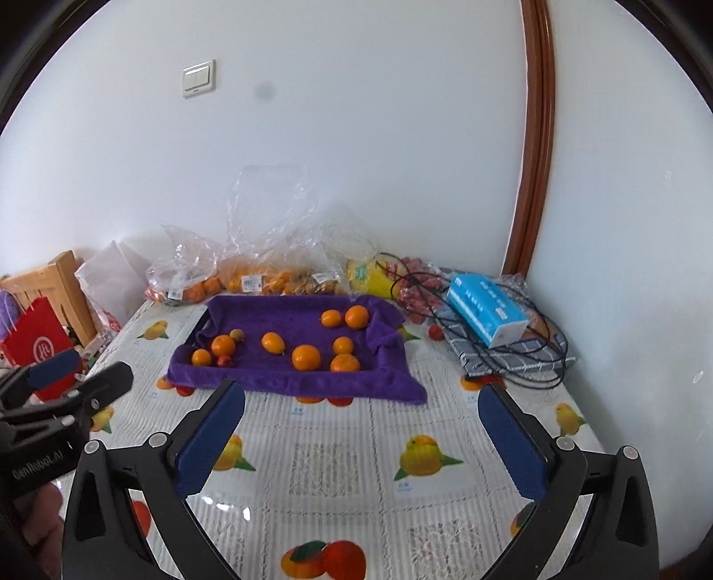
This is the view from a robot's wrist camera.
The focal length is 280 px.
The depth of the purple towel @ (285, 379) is 14 inches.
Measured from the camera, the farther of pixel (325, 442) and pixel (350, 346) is pixel (350, 346).
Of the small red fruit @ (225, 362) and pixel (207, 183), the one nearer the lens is the small red fruit @ (225, 362).
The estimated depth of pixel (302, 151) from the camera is 21 inches.
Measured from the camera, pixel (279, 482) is 10 inches away.
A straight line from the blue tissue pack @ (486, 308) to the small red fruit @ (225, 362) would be 17 inches long.
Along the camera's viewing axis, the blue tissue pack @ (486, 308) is 17 inches out.
